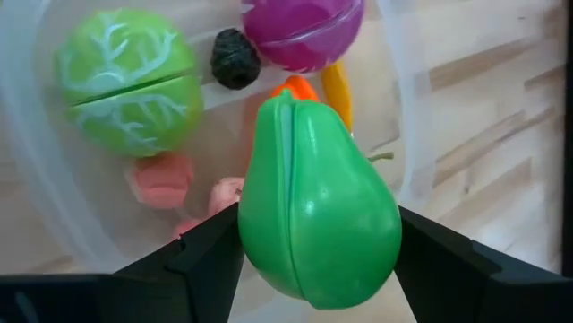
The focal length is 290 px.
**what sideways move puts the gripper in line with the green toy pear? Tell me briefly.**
I'd say 0.4 cm left.

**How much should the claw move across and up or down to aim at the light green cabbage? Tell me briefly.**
About 6.3 cm left and 4.9 cm up.

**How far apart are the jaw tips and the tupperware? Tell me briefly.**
It's 12.0 cm.

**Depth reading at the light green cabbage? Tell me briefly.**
Roughly 9.6 cm from the viewpoint.

